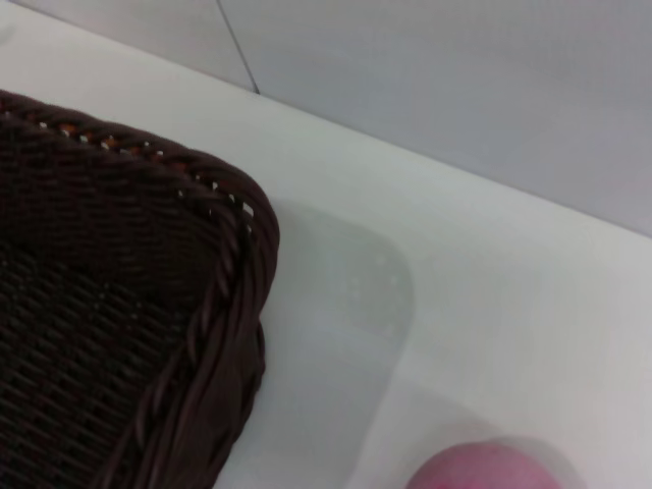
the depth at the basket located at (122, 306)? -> 36.7 cm
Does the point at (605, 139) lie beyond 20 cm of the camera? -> yes
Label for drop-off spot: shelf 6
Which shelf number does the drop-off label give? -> The label gives shelf 6.
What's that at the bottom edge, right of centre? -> A rounded pink object, partly cut off
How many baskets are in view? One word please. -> One
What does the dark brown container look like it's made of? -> It looks like woven wicker or a plastic imitation of it.
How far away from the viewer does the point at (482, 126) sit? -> 31.3 cm
